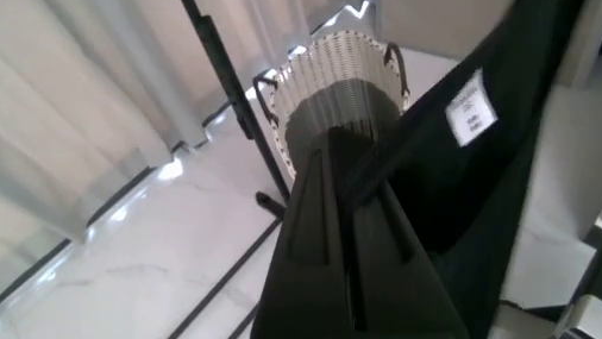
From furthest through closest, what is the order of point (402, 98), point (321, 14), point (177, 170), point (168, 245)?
point (321, 14), point (177, 170), point (168, 245), point (402, 98)

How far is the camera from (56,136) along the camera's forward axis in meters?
1.257

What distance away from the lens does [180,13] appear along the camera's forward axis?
1303 millimetres

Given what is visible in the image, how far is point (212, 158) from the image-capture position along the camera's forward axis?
150.7 centimetres

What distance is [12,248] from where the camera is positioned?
128.8 cm

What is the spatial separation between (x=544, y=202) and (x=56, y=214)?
1525 millimetres

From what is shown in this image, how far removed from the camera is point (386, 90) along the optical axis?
101.7cm

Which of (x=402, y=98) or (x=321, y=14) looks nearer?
(x=402, y=98)

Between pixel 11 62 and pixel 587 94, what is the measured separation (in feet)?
5.903

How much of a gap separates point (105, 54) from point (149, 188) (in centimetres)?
52.7

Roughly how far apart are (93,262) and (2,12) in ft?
2.655

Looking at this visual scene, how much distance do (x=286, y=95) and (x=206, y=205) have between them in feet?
1.803

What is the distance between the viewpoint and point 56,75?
3.822 ft

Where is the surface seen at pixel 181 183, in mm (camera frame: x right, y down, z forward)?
(-451, 54, 1462)

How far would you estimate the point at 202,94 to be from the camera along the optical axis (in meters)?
1.544

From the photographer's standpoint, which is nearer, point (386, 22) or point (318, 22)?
point (386, 22)

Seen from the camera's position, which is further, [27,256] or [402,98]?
[27,256]

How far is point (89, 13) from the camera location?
1.102m

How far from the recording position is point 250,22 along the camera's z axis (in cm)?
153.2

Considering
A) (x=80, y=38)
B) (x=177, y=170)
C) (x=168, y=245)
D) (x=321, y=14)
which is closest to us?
(x=80, y=38)

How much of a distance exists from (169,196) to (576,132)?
1394 mm

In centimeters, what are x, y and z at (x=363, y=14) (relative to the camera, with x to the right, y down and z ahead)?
(30.8, -76.4, 187.9)

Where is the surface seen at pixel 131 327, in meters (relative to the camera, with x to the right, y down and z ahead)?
(-0.499, 0.466, 1.148)
